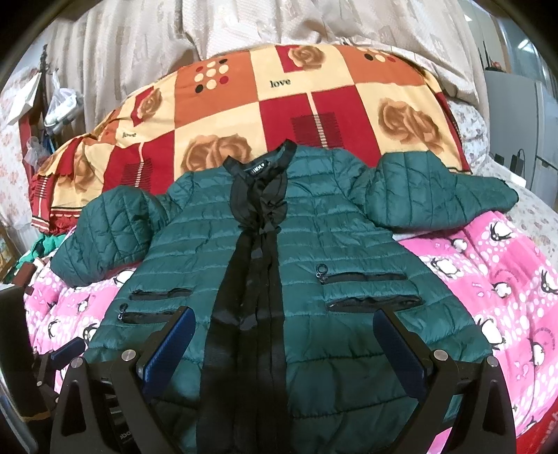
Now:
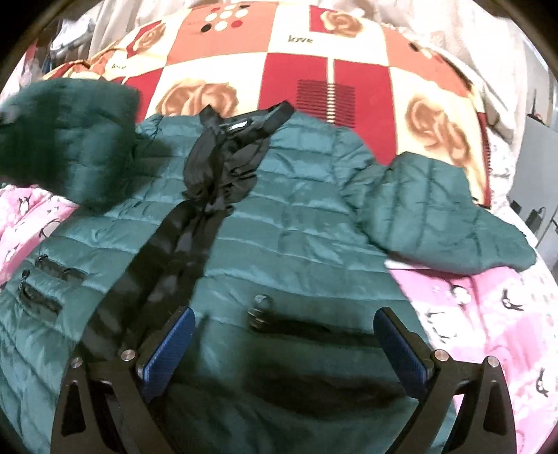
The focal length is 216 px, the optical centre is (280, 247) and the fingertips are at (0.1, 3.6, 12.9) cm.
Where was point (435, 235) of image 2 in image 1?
[421, 206]
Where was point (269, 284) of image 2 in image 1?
[322, 260]
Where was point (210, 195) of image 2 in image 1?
[259, 223]
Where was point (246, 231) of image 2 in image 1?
[294, 239]
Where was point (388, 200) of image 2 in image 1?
[381, 194]
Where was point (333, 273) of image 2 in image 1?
[358, 250]
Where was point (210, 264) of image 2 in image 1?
[281, 259]
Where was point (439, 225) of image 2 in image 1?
[421, 198]
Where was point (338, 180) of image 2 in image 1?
[343, 189]
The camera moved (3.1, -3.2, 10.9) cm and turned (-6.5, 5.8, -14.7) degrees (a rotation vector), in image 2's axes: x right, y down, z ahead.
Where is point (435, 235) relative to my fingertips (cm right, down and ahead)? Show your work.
In image 1: (421, 206)
Lens distortion: too large to triangulate
Estimated depth ≈ 22.5 cm
Right of the camera ≈ 19.8 cm
Down from the camera ≈ -1.6 cm
Offset = (right, down, depth) − fingertips = (19.8, -1.6, 22.5) − (0.1, 3.6, 12.9) = (19.7, -5.2, 9.6) cm
Would closing now pinch that exact spot? no
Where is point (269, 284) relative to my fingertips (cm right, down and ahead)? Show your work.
In image 1: (322, 260)
Lens distortion: small
Without the rotation = (322, 260) rotated by (6.5, -5.8, 14.7) degrees = (298, 243)
Disparity in y = 243 − 284 = -41 px
Pixels from centre = 243 − 247 = -4 px
Depth = (focal length × move down − pixels from centre × move ahead) ÷ disparity = (216 × (-3.2) − (-4) × 10.9) ÷ (-41) = (-691.2 − (-43.6)) ÷ (-41) = -647.6 ÷ (-41) = 15.8 cm
Right of the camera = (x − centre x) × depth ÷ focal length = (269 − 280) × 15.8 ÷ 216 = -0.8 cm
Down from the camera = (y − centre y) × depth ÷ focal length = (284 − 247) × 15.8 ÷ 216 = 2.7 cm
Offset = (right, down, depth) − fingertips = (-0.8, 2.7, 15.8) − (0.1, 3.6, 12.9) = (-0.9, -0.9, 2.9) cm
Would closing now pinch that exact spot? no
